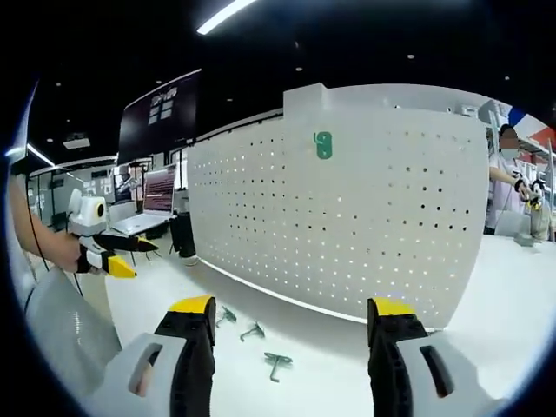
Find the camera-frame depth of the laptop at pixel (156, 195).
75.7 centimeters.
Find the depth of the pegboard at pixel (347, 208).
27.4 centimeters.
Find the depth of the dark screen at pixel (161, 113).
59.4 centimeters.
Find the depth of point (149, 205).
78.1 centimeters.
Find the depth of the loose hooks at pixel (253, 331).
28.1 centimeters.
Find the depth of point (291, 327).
29.3 centimeters.
